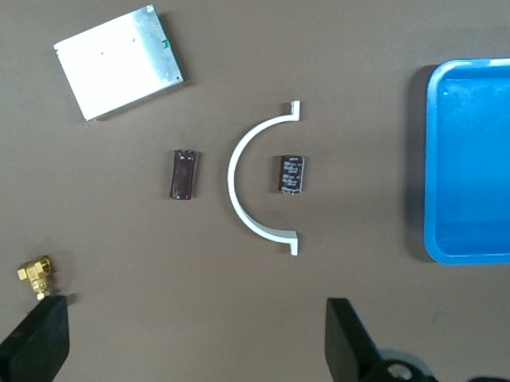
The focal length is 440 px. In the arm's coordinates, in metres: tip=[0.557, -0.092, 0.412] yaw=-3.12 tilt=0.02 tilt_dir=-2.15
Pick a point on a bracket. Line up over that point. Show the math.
Bracket: at (233, 179)
Going straight down, the gripper lands at: (213, 180)
Error right in the image ≈ 0.026 m
Error up in the image ≈ 0.001 m
Image right, in the arm's axes = (cos(yaw), sin(yaw)) = (cos(-3.12), sin(-3.12)) = (-1.000, -0.022)
Image up, in the arm's axes = (-sin(yaw), cos(yaw)) = (0.022, -1.000)
Move = error right × image right + error up × image up = 0.026 × (-1.000, -0.022) + 0.001 × (0.022, -1.000) = (-0.026, -0.002) m
Goal = tip + move = (0.557, -0.092) + (-0.026, -0.002) = (0.531, -0.094) m
Distance to move = √((-0.026)² + (-0.002)²) = 0.026 m
Lined up already (within 0.02 m)? 0.026 ≥ 0.02, so no
